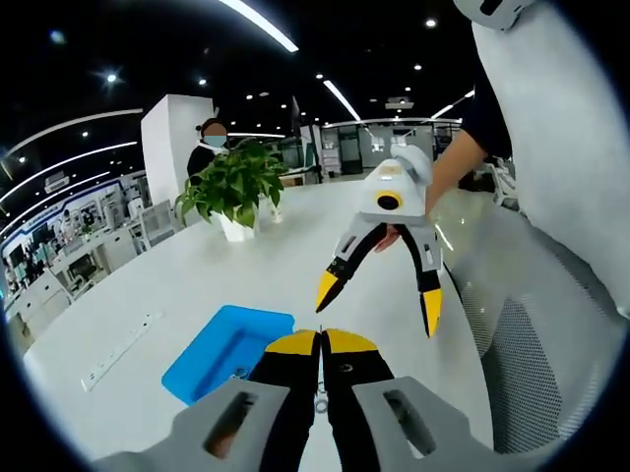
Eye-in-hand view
[request] Distance of the spot at pixel (295, 229) from the lens?
[reply] Depth: 73.2 cm.
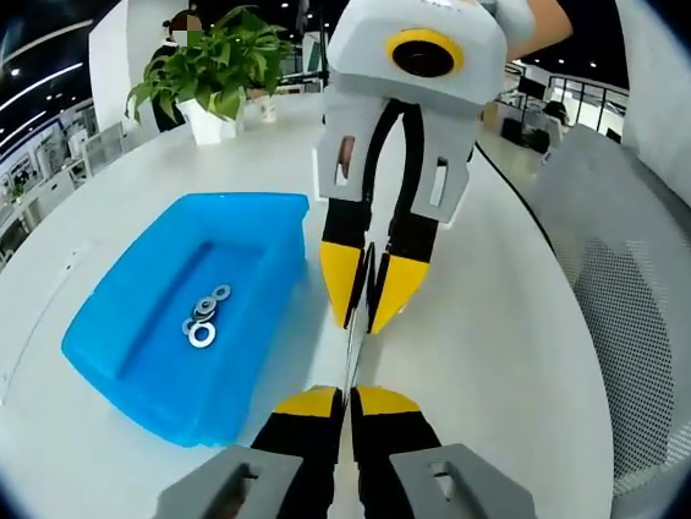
[request] Distance of the spot at pixel (466, 107) from the lens?
[reply] Depth: 9.7 cm.
